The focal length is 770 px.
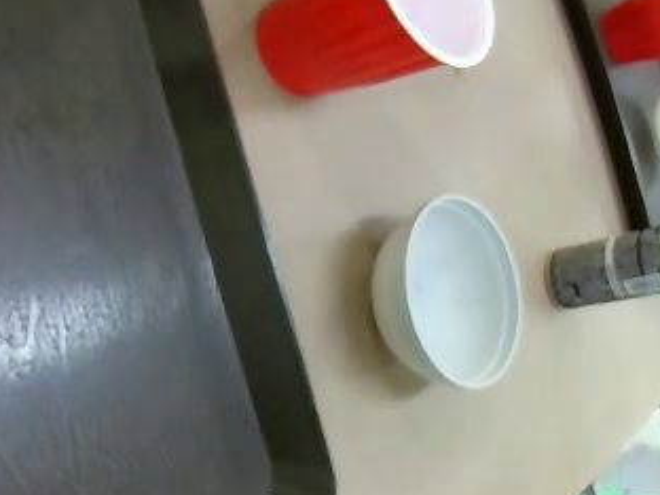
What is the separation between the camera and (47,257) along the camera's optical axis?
32.1 cm

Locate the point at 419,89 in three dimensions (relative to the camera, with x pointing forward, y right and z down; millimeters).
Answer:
(549, 66, -115)

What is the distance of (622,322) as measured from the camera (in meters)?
0.70

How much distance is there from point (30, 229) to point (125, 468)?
4.59 inches

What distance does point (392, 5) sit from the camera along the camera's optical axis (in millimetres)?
348

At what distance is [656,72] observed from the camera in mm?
852

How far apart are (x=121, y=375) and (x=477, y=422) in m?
0.28

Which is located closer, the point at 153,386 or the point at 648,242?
the point at 153,386

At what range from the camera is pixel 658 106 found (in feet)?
2.68

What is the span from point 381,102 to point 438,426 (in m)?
0.22

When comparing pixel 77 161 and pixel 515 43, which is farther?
pixel 515 43

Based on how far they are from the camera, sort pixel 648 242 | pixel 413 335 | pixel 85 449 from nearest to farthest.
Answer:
pixel 85 449
pixel 413 335
pixel 648 242

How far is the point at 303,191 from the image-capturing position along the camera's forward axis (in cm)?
45.0

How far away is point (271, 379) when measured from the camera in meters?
0.39

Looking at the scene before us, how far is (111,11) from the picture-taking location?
366mm

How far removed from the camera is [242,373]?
39.1 centimetres

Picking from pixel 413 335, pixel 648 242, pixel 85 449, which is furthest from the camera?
pixel 648 242

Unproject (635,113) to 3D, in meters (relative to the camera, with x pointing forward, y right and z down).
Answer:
(0.787, 0.334, -0.148)

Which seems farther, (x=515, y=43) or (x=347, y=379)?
(x=515, y=43)

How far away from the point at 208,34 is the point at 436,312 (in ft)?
0.77

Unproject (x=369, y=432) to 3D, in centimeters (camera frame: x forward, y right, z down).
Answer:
(44.8, 2.4, 11.0)

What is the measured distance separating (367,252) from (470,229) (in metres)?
0.07

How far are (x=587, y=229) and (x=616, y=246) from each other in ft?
0.38
